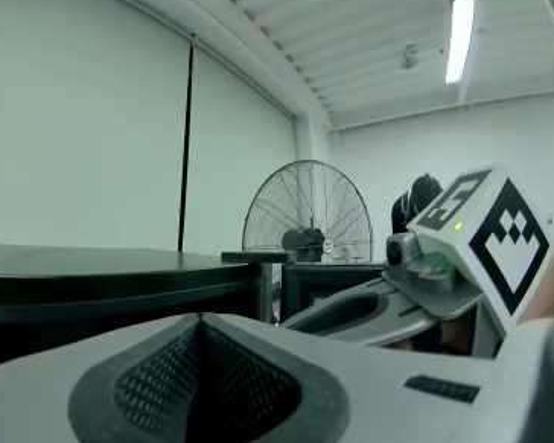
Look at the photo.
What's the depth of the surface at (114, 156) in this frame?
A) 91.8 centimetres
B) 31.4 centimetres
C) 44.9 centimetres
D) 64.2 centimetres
A
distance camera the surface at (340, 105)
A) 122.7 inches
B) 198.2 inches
A
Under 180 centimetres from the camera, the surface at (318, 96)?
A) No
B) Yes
A
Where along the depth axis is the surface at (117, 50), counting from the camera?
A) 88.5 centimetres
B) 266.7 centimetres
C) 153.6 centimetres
A
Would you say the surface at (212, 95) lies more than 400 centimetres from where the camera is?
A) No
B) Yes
A
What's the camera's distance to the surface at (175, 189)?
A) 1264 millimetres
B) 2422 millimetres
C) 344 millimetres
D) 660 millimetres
A
